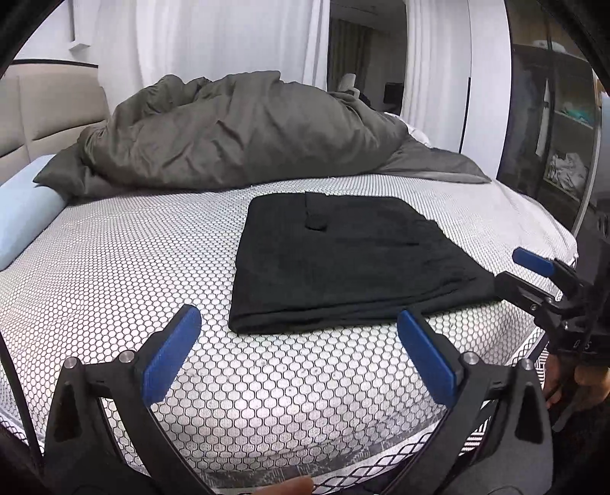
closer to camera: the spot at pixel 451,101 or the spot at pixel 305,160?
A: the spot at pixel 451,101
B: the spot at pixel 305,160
B: the spot at pixel 305,160
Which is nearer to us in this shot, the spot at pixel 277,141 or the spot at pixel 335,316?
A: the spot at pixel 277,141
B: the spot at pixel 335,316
B: the spot at pixel 335,316
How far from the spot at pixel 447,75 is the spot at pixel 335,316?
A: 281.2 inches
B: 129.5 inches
B: 129.5 inches
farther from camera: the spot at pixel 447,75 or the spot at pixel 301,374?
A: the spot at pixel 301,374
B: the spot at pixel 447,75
B: the spot at pixel 447,75
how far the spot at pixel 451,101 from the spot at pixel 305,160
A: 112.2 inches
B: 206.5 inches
A: 112.2 inches
